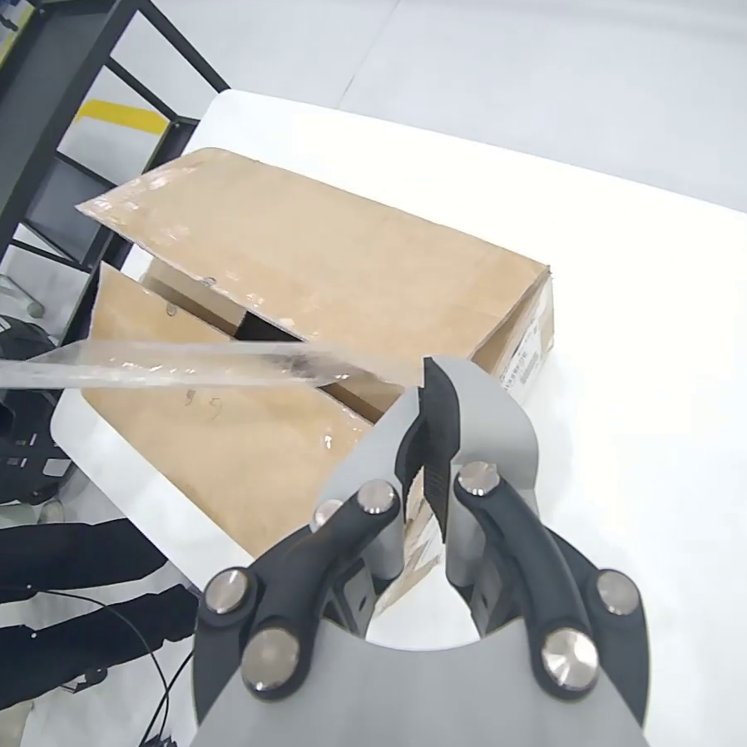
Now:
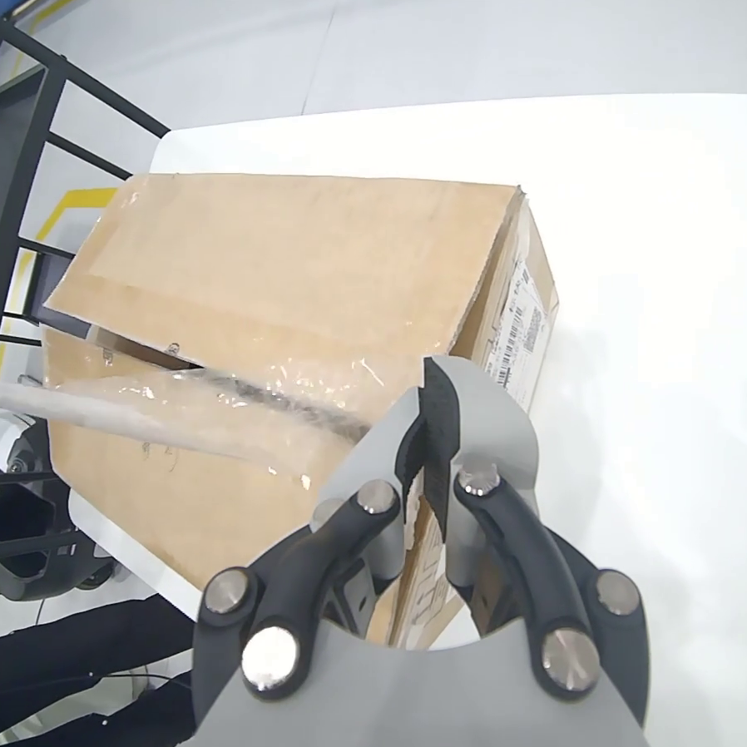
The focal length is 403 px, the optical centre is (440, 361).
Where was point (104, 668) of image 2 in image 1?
[41, 584]
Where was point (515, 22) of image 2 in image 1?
[569, 58]
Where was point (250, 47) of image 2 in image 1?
[309, 10]
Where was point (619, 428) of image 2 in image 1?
[581, 459]
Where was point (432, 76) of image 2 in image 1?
[479, 87]
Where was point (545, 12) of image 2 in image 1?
[599, 56]
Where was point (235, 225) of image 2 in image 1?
[306, 219]
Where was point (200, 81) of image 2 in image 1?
[251, 30]
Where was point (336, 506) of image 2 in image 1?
on the gripper
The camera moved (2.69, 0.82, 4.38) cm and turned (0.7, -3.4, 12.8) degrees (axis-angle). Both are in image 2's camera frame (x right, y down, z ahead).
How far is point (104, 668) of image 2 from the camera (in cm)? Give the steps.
Match in image 1: (41, 584)
Lens distortion: too large to triangulate
Depth: about 66.2 cm
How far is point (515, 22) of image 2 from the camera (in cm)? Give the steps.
Match in image 1: (569, 58)
Lens distortion: too large to triangulate
Depth: about 107.4 cm
